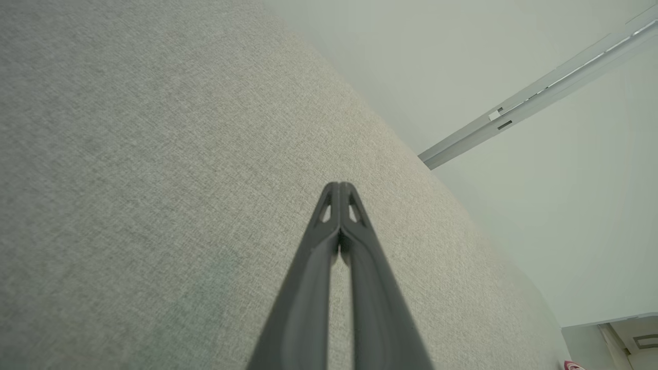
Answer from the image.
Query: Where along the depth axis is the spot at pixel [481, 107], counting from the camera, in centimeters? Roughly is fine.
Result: roughly 64 centimeters
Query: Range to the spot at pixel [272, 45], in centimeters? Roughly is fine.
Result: roughly 29 centimeters
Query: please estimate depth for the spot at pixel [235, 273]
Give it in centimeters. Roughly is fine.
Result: roughly 14 centimeters
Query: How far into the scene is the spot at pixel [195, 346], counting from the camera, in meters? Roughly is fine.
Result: roughly 0.12 meters
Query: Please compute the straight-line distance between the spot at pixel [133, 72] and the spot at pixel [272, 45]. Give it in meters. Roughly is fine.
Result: roughly 0.16 meters
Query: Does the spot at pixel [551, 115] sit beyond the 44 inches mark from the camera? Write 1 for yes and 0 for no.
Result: 0
